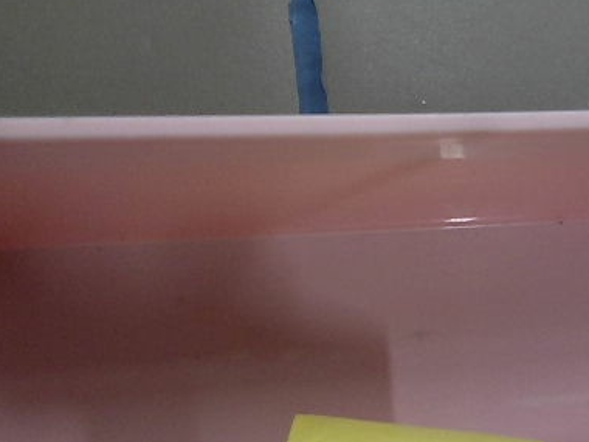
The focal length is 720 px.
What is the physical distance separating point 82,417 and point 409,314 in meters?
0.107

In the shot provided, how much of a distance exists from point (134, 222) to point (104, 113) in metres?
0.053

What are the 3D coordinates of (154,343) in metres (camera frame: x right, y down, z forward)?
(-0.043, 0.038, 0.230)

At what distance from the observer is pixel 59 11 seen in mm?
247

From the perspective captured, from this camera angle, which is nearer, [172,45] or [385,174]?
[385,174]

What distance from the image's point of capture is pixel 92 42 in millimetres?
247

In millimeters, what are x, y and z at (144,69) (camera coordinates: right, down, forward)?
(-50, -51, 247)

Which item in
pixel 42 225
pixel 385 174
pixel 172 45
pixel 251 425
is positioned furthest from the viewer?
pixel 172 45

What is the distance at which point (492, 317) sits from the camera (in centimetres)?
24.3

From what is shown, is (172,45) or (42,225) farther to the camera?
(172,45)

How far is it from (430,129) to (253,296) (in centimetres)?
10.9

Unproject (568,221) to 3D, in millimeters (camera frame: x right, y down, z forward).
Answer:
(98, 0, 252)

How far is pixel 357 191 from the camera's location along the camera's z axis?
0.191m

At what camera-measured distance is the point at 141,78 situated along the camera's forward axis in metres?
0.246

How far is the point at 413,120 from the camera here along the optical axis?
0.144 meters

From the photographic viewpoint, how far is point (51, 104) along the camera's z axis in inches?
9.52

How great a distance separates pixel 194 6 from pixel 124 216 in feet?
0.294

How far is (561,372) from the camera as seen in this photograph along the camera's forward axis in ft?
0.796

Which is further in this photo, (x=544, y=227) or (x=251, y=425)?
(x=544, y=227)

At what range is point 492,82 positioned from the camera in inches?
10.24

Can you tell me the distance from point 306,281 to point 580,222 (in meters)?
0.102

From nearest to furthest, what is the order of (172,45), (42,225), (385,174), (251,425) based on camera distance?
(385,174)
(42,225)
(251,425)
(172,45)

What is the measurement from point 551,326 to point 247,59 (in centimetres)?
14.0
